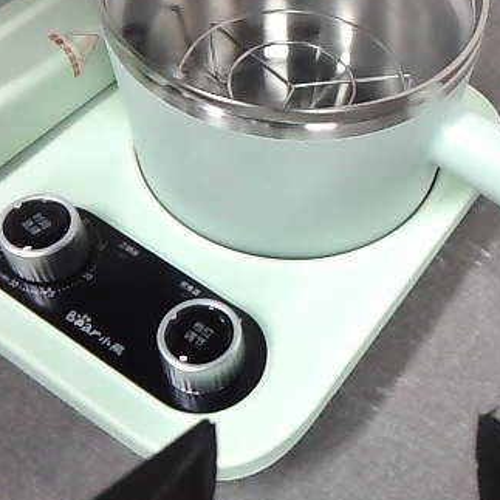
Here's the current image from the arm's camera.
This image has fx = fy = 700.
What's the approach distance from the fingertips to the lid?
[A] 56.5cm
[B] 26.3cm
[C] 121.4cm
B
In the wrist camera image, what side-to-side and up-down translation aligns the tool tip with the lid?
[A] 0.1cm to the left and 6.2cm up
[B] 0.1cm to the left and 6.2cm down
A
alignment move for the mint-green steamer pot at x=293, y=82?
[A] 2.6cm to the left and 3.5cm up
[B] 2.6cm to the right and 3.5cm down
[C] 2.6cm to the right and 3.5cm up
[D] 2.6cm to the left and 3.5cm down
A
distance from camera to the mint-green steamer pot?
[A] 56.1cm
[B] 34.2cm
[C] 20.8cm
B
